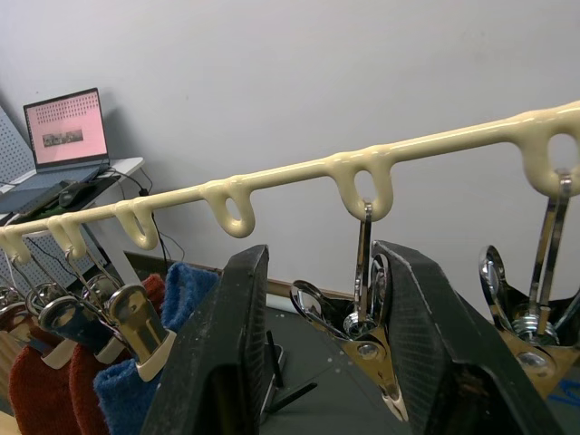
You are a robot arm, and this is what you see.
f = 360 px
Which one's further back, the bare metal clip at (362, 318) or point (48, 111)?
Answer:
point (48, 111)
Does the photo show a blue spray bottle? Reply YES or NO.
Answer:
NO
Which object, point (408, 26) or point (80, 98), has more distance to the camera?
Answer:
point (80, 98)
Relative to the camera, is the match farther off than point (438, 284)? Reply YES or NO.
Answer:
not in frame
